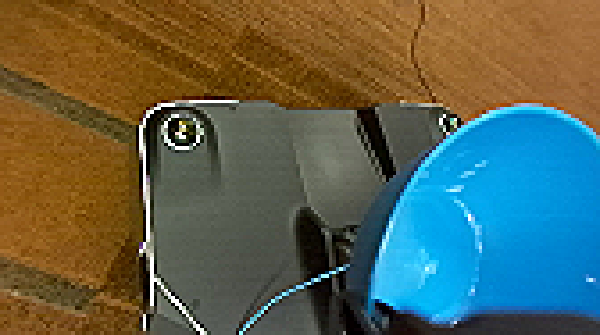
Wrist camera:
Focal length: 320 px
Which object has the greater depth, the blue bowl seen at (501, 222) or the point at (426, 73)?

The point at (426, 73).

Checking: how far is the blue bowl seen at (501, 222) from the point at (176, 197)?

37.5 cm.

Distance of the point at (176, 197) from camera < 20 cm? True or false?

False.

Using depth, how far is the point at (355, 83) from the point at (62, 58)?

76.3 cm.

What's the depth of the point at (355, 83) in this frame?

102.7 cm.

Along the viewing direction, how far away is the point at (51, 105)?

66.8 cm.

